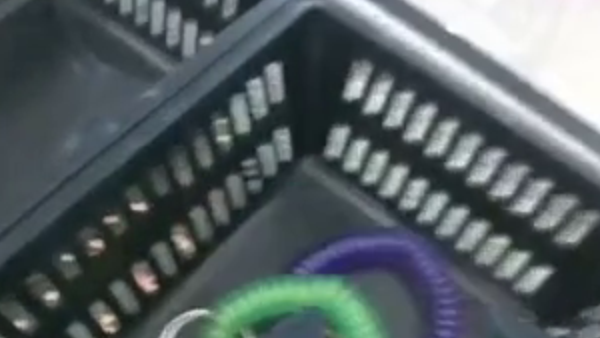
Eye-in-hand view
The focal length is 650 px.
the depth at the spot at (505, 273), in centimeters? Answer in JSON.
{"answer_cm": 17.8}
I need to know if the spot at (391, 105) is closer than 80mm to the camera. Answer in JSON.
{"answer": false}
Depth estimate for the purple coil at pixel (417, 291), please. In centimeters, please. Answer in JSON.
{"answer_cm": 18.3}
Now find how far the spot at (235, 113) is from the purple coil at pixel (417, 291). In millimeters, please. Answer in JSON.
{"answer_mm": 72}
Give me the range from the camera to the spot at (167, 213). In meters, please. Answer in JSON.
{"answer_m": 0.163}
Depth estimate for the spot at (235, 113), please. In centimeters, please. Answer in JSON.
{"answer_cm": 16.6}
